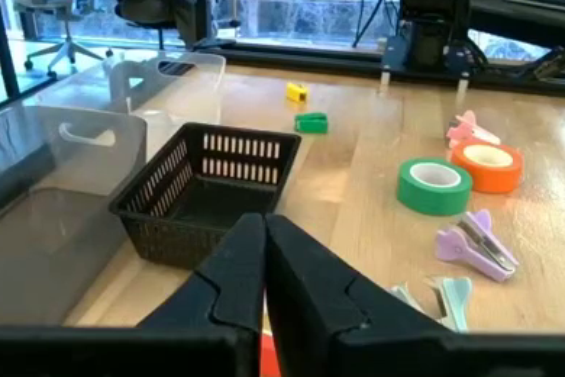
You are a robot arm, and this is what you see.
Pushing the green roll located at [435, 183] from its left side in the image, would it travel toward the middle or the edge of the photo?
The edge
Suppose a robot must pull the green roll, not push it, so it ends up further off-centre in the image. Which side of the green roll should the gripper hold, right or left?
Right
